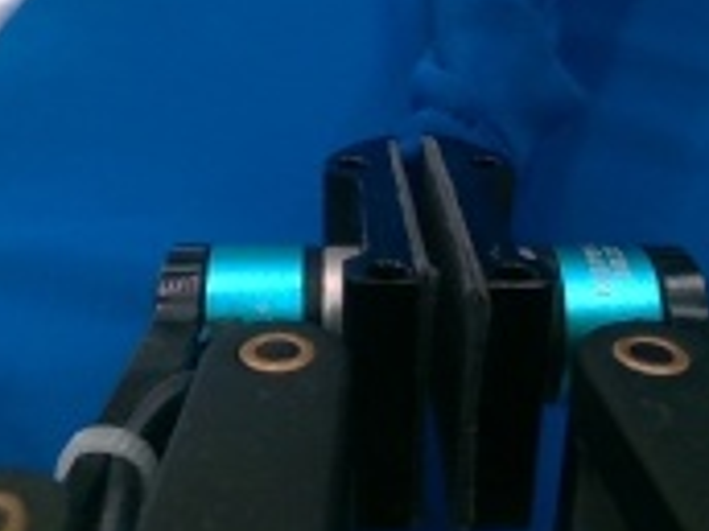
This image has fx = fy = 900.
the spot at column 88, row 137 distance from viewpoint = 164 millimeters
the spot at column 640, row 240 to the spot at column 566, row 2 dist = 58 millimeters
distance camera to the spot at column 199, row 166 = 160 millimeters
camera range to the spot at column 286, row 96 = 165 millimeters
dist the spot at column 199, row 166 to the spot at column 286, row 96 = 21 millimeters
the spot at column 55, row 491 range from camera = 63 millimeters
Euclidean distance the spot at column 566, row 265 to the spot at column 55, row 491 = 52 millimeters
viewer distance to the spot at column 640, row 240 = 138 millimeters
